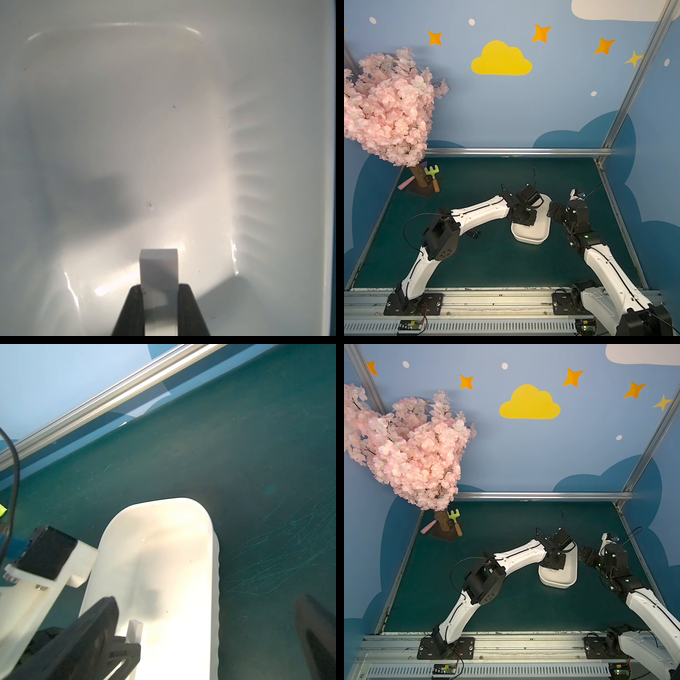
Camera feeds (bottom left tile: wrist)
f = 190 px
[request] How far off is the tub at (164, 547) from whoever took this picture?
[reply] Maybe 12.0 inches.
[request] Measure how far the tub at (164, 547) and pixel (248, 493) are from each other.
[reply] I'd say 6.0 inches.
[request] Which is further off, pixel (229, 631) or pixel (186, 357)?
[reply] Pixel (186, 357) lies farther out.
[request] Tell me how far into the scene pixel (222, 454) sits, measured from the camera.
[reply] That's 12.8 inches.
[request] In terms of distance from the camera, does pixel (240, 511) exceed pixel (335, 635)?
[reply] yes
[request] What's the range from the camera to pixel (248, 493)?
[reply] Pixel (248, 493) sits about 10.6 inches away.
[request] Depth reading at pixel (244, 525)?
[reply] Roughly 10.0 inches.
